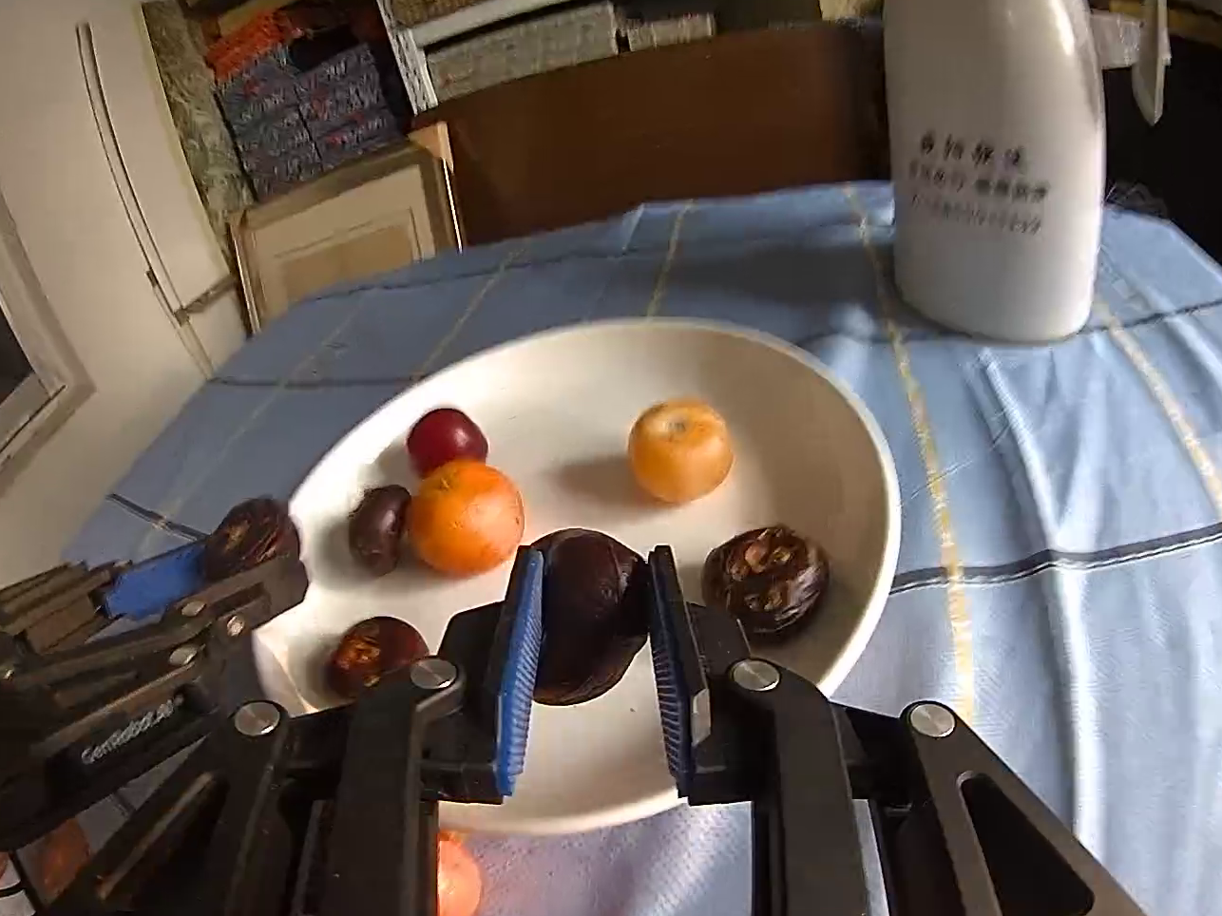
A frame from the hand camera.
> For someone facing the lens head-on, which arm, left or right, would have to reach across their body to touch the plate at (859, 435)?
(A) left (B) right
B
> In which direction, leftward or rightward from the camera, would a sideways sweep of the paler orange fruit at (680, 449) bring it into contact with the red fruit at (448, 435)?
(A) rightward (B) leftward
B
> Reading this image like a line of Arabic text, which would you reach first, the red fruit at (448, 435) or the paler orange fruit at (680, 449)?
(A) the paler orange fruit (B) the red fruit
A
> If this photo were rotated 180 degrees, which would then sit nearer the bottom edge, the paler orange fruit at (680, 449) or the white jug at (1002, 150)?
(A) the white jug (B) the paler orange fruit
A
